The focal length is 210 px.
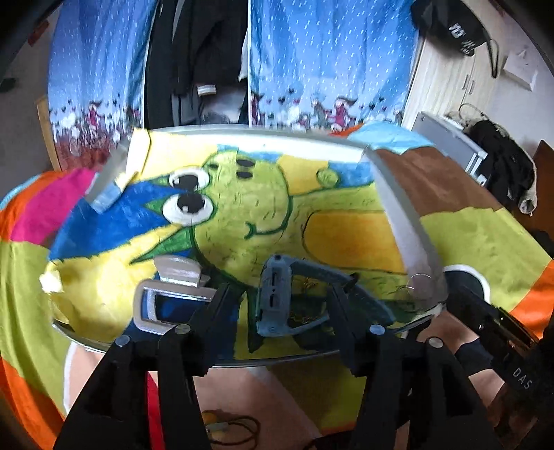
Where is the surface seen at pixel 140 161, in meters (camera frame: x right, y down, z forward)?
(-0.172, -0.089, 0.214)

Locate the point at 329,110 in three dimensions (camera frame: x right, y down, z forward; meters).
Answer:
(0.197, -0.471, 0.702)

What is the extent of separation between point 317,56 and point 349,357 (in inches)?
33.58

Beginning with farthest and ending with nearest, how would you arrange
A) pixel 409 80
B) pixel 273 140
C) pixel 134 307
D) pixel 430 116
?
1. pixel 430 116
2. pixel 409 80
3. pixel 273 140
4. pixel 134 307

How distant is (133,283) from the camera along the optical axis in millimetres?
148

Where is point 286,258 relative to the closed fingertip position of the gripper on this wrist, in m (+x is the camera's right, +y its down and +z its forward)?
(0.006, -0.018, 0.014)

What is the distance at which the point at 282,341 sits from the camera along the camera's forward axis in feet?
0.462

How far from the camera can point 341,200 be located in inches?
9.58

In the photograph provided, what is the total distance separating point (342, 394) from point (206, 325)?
14.4 centimetres

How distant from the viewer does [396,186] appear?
0.777ft

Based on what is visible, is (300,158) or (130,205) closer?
(130,205)

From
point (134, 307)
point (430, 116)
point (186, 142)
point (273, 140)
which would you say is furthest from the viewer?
point (430, 116)

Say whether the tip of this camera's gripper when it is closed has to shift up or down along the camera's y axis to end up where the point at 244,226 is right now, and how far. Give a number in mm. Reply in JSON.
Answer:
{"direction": "up", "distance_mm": 41}

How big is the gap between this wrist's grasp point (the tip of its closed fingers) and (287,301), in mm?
11

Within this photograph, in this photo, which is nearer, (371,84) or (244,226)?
(244,226)

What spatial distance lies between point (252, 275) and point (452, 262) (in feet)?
0.871

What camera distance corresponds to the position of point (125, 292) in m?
0.142

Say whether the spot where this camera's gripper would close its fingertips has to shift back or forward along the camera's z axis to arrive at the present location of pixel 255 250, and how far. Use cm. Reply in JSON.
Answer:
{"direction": "forward", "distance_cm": 5.6}

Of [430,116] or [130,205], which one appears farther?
[430,116]

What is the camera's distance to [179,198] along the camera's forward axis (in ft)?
0.677

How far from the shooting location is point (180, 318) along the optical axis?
128 millimetres

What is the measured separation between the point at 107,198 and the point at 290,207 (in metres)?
0.205

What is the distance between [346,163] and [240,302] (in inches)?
9.39

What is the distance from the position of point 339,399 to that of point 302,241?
153 mm

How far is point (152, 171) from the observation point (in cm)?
22.1

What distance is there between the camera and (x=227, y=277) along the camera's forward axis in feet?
0.550

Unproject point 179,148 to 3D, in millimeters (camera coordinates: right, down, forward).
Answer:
(-126, -108, 235)
